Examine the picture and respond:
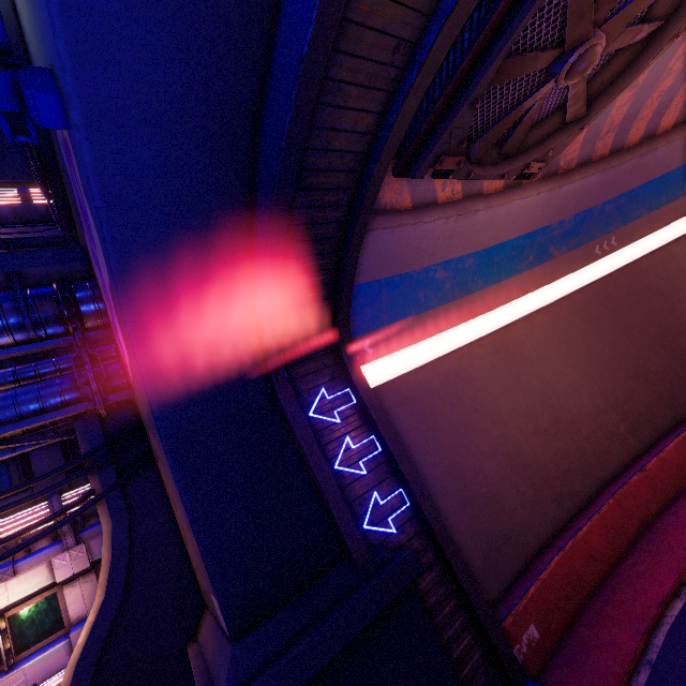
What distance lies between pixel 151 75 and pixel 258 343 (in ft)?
16.9

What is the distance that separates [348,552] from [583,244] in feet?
50.9

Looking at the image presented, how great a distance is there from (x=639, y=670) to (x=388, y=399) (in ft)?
25.1

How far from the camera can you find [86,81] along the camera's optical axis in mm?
4203

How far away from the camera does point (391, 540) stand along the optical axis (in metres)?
7.97

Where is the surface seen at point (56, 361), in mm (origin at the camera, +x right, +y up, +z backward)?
(-8960, -586, -10719)

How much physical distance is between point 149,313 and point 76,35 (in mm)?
4025

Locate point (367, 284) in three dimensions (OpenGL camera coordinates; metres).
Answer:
(0.69, 1.68, -9.86)

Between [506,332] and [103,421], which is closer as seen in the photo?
[103,421]

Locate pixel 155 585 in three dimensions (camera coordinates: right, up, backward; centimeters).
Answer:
(-511, -664, -938)

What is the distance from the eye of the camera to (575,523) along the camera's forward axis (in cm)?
1053

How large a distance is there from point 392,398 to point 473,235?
604cm

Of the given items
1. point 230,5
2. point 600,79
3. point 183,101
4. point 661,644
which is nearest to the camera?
point 230,5

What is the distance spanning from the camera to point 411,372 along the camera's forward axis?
11141 mm

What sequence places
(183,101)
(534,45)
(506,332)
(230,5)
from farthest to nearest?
1. (506,332)
2. (534,45)
3. (183,101)
4. (230,5)

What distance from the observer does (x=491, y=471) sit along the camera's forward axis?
1065cm

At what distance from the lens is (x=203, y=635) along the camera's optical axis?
8.45 metres

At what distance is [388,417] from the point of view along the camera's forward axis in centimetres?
1011

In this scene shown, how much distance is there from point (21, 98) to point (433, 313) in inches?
417

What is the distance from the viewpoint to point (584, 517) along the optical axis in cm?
1059

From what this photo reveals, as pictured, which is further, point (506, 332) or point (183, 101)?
point (506, 332)

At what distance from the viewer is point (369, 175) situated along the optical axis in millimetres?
6906

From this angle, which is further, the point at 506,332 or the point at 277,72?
the point at 506,332
